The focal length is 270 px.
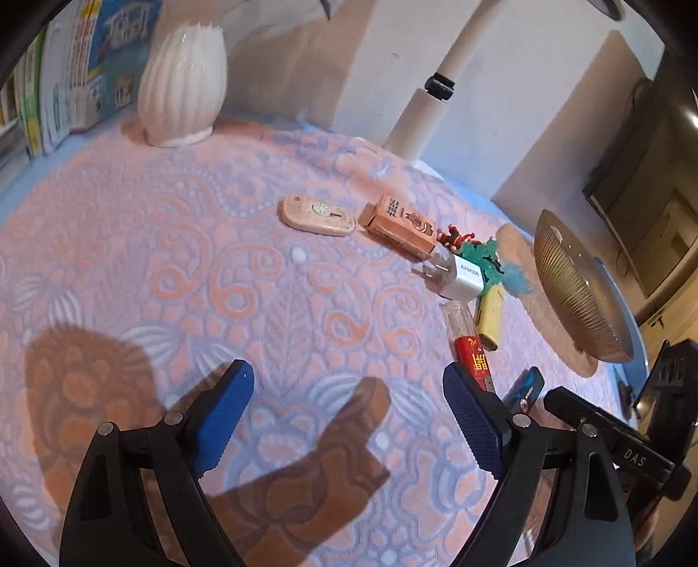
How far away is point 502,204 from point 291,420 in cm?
54.7

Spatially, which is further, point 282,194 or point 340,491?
point 282,194

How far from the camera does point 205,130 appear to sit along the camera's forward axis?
0.666 ft

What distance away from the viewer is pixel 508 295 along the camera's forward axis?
24.6 centimetres

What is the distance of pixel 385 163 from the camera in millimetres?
268

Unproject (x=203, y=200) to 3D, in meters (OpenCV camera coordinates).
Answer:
(-0.099, -0.063, 0.160)

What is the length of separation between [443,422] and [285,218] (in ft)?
0.54

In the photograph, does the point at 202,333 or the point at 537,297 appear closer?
the point at 202,333

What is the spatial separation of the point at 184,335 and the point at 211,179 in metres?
0.13

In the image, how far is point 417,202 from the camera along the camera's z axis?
0.25 m

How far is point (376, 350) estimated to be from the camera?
14.6 centimetres

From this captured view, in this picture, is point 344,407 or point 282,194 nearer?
point 344,407

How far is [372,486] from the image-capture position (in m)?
0.10

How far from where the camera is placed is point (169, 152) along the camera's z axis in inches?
6.91

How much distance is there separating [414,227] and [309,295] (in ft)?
0.35

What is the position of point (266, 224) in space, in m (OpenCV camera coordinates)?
(-0.053, -0.045, 0.170)

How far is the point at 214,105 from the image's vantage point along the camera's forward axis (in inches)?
7.20

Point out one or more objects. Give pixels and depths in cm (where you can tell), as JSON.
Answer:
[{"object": "orange box", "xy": [399, 225], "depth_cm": 20.1}, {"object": "charger", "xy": [458, 276], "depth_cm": 18.2}, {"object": "lighter", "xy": [471, 351], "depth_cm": 16.1}, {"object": "white vase", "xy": [183, 83]}]
